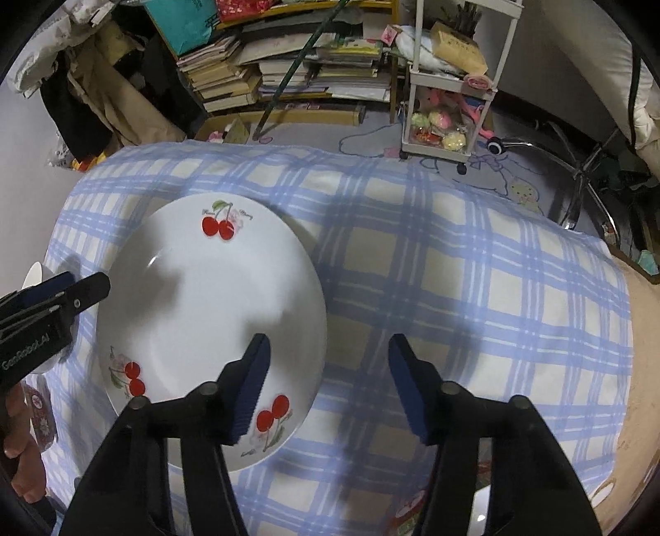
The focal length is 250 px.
Query: what depth is the plate at (206, 313) at
Measure in inches. Number only.
Result: 6.3
Query: How far from the camera would you say the spot at pixel (276, 281) is, in inches? Number only.
Result: 6.3
Query: Tell me if the spot at pixel (150, 146) is nearer to the camera than 8 inches. Answer yes or no.
Result: No
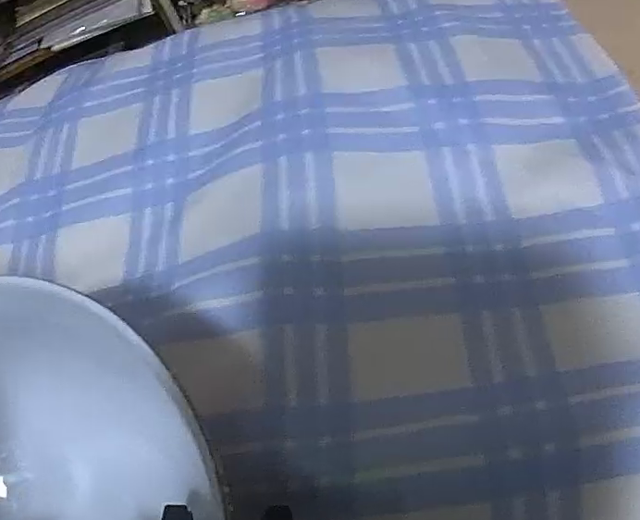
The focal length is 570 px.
Query: what depth is the plate at (12, 430) at
Measure in inches. Number only.
Result: 5.0
Query: How far from the camera would you say the spot at pixel (110, 253) is, in inches? Number only.
Result: 7.0
Query: Tell me if the spot at pixel (353, 257) is nearer to the camera than 9 inches. Answer yes or no.
Result: Yes
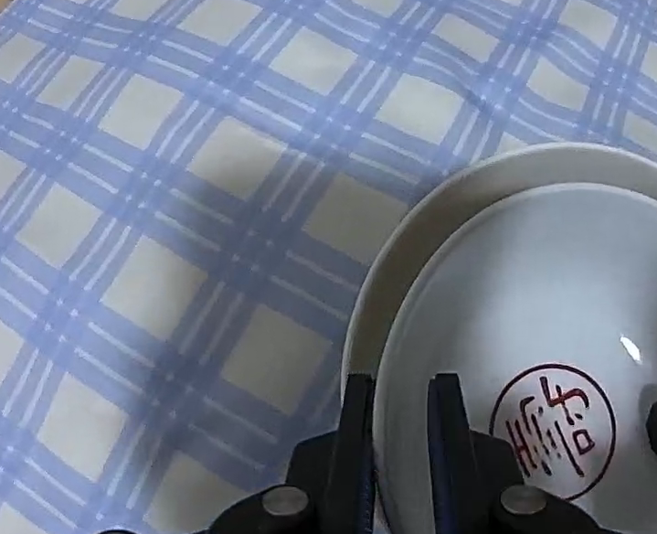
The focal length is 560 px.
Query: what depth is the spot at pixel (354, 106) at
Measure in inches. Number only.
Result: 8.7
Query: How far from the camera would you say the spot at pixel (199, 422) is, in inches? Number only.
Result: 7.0
Query: Tell me if the white bowl at (583, 357) is nearer to the camera than 10 inches. Answer yes or no.
Result: Yes
